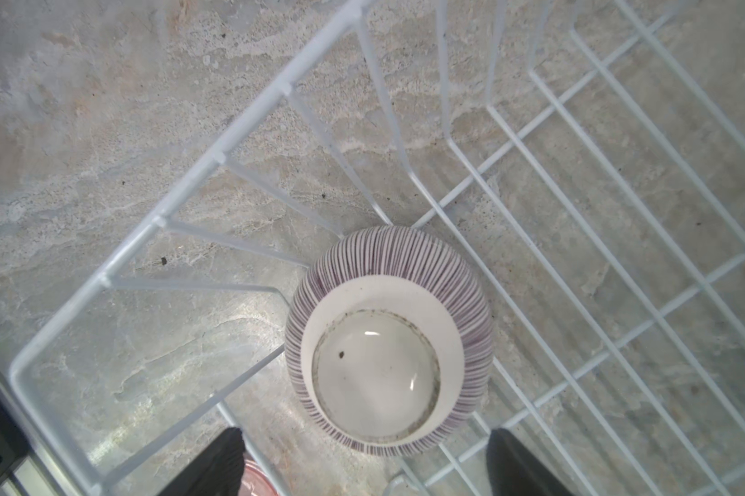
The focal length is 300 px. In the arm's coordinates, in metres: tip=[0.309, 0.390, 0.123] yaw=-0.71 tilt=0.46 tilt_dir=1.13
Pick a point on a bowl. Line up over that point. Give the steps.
Bowl: at (390, 343)
Spot straight below the gripper: (370, 411)
Error right in the image ≈ 0.007 m
Error up in the image ≈ 0.024 m
Image right, in the arm's axes = (cos(yaw), sin(yaw)) = (cos(-0.71), sin(-0.71)) = (0.758, -0.652)
Image up, in the arm's axes = (-sin(yaw), cos(yaw)) = (0.652, 0.758)
Move = error right * image right + error up * image up = 0.007 * (0.758, -0.652) + 0.024 * (0.652, 0.758) = (0.021, 0.014) m
Goal = tip + move = (0.309, 0.390) + (0.021, 0.014) = (0.330, 0.404) m
Distance to move = sqrt(0.021^2 + 0.014^2) = 0.025 m
Lined up to begin with (within 0.02 m)? 0.025 >= 0.02, so no
